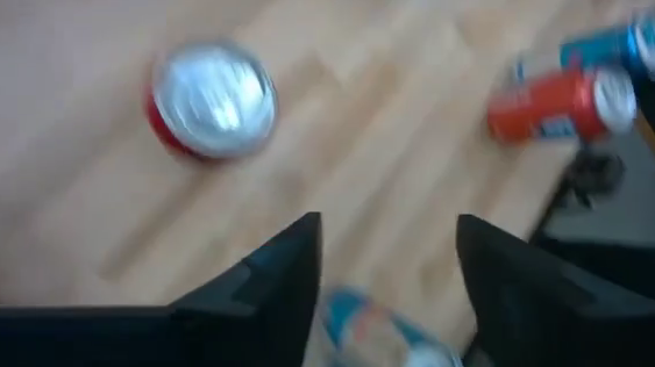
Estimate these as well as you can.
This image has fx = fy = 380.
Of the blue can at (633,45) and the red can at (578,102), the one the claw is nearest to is the red can.
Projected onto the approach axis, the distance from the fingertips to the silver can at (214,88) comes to 84 millimetres.
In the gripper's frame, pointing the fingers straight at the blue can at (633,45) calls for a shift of 223 millimetres right and 42 millimetres up.
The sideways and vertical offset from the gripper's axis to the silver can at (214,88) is 78 millimetres left and 28 millimetres up.
